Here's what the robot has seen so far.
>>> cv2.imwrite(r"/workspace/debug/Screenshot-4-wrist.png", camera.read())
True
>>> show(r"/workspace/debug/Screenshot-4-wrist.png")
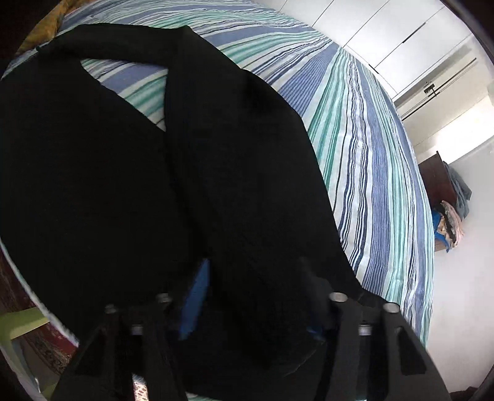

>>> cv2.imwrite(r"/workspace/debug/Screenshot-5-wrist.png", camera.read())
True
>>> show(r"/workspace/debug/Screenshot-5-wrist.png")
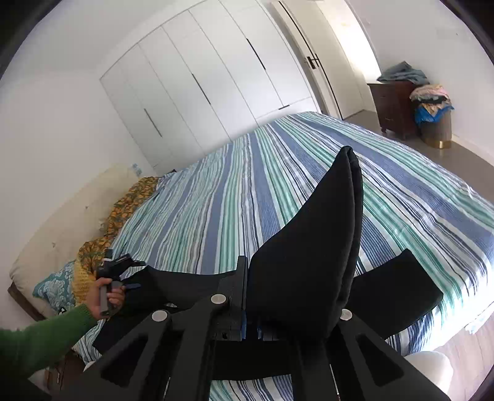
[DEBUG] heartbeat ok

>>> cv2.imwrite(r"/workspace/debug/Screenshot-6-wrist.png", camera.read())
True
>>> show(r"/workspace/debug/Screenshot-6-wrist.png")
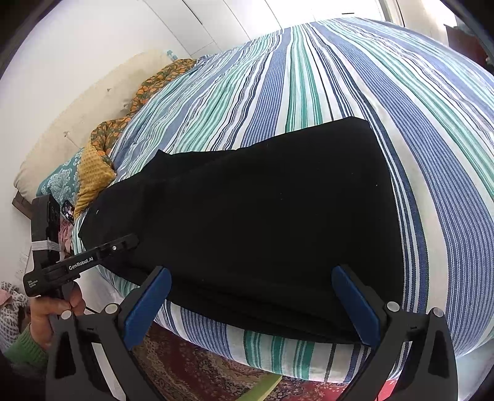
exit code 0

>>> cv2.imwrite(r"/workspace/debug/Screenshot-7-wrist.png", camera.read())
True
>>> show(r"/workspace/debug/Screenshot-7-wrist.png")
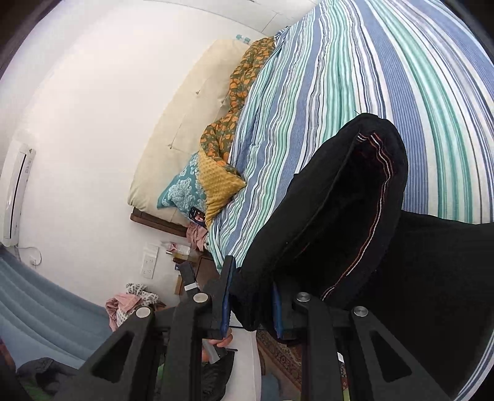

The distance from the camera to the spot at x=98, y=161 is 93.8 cm.
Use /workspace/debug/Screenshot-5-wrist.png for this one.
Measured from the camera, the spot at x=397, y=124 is 115.7 cm away.
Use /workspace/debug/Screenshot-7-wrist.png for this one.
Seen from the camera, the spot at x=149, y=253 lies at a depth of 114.7 cm.
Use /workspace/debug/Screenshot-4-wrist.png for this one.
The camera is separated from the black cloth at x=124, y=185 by 10.6 cm.
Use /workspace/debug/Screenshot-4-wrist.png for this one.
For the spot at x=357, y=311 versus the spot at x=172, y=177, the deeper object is the spot at x=172, y=177.
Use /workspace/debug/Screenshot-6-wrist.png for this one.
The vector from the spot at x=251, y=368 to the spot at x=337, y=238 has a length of 56.0 cm.
